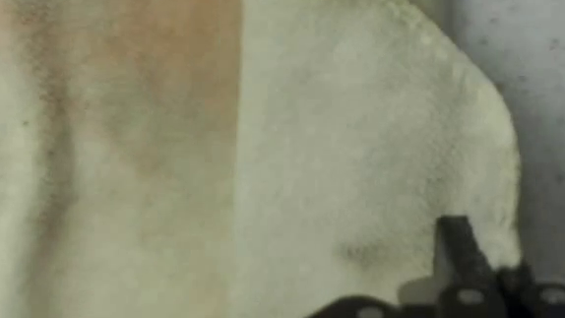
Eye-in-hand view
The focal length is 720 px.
Query: I want to know how far the spot at (390, 22) is from the camera. Use a full sentence.
Result: The camera depth at the spot at (390, 22) is 180 mm.
Query: Estimate the distance from the camera to the cloth @ (133, 112). Use a full sentence.
Result: The camera sees the cloth @ (133, 112) at a depth of 210 mm.
Query: Depth of the spot at (215, 136) from the viewer? Use a full sentence.
Result: Measured from the camera, the spot at (215, 136) is 204 mm away.
